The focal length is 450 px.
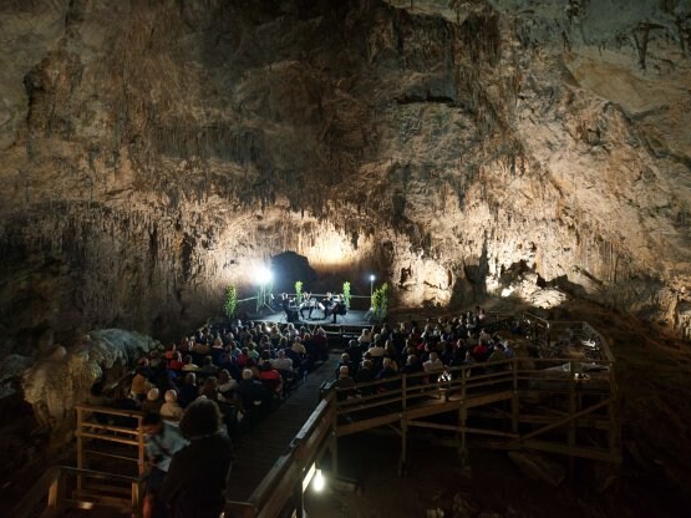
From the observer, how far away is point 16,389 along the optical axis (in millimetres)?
12188

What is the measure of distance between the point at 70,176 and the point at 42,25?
5215 millimetres

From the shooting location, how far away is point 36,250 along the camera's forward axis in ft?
48.6

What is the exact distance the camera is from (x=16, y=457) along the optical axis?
8828 mm

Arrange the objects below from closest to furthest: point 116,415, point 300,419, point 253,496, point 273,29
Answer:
1. point 253,496
2. point 116,415
3. point 300,419
4. point 273,29

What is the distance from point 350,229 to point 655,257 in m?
12.1

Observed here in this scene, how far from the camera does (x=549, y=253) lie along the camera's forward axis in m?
16.2

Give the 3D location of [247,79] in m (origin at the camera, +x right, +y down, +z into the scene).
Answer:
(-2.85, -5.24, 13.26)

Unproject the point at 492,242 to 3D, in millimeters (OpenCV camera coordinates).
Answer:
(5803, -666, 17618)

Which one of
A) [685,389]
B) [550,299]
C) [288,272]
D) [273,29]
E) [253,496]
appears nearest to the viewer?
[253,496]

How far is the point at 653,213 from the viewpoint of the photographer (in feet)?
37.3

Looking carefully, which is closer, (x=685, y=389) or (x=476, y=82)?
(x=685, y=389)

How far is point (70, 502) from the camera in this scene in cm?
479

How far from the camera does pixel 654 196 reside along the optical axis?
1086 centimetres

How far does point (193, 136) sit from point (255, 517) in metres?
13.0

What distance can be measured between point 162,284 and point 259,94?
8.26 meters

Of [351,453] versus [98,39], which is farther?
[98,39]

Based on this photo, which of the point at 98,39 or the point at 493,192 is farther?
the point at 493,192

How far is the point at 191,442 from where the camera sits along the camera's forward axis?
2.72 metres

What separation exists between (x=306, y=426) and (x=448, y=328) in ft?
22.1

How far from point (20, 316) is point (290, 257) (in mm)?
14305

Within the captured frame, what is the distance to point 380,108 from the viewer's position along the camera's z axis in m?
14.4

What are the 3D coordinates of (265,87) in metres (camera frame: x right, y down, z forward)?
(-2.41, -5.20, 13.82)
